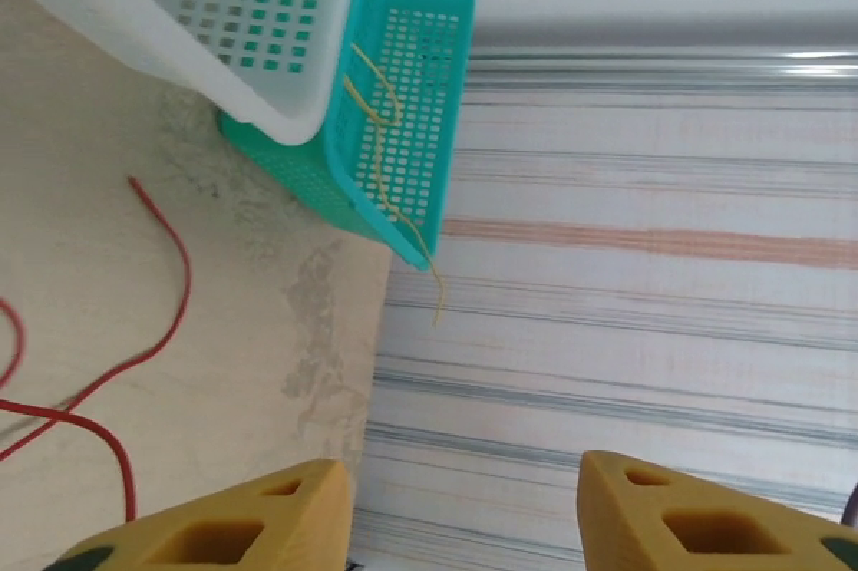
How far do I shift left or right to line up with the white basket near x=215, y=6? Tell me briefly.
Close to 14.1 centimetres left.

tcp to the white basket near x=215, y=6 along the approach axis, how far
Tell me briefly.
Still 28.7 centimetres.

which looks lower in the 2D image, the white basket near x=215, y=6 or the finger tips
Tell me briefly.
The finger tips are lower in the 2D image.

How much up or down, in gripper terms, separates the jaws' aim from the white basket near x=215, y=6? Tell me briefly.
Just 7.1 centimetres up.

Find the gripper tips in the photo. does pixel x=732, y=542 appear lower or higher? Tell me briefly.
Pixel x=732, y=542 is lower in the photo.

